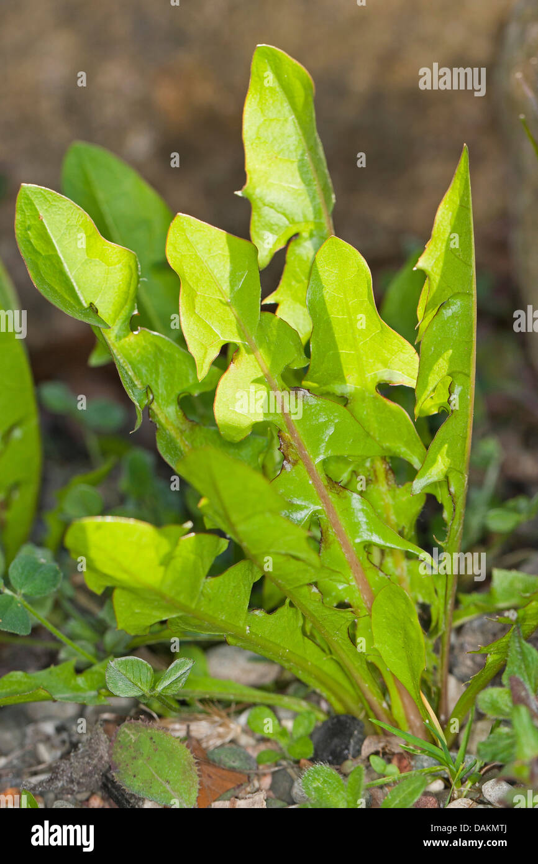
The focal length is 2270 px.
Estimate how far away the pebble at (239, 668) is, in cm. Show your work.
Opposite edges: (206, 656), (279, 674)
Real span ≈ 2.1 cm
Span in pixels = √((279 − 206)² + (674 − 656)²) = 75 px
Depth = focal length × real span / span in pixels = 2270 × 2.1 / 75 = 63.6 cm
